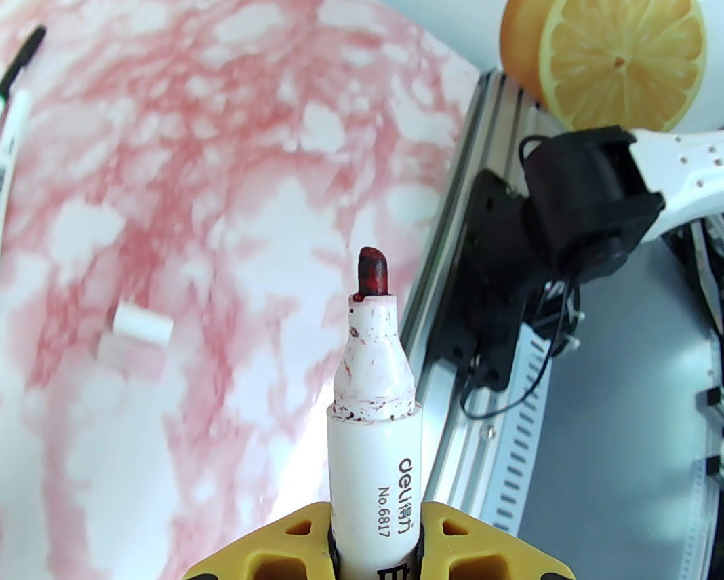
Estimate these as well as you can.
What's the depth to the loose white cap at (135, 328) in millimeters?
207
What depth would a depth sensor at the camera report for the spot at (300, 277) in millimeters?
277
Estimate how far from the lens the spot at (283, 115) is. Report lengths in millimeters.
317
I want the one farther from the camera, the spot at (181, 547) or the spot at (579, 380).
spot at (579, 380)
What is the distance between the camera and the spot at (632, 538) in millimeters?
336
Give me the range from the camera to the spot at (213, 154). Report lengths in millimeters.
278
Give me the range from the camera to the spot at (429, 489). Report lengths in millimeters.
265
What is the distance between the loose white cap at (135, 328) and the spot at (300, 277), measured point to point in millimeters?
107
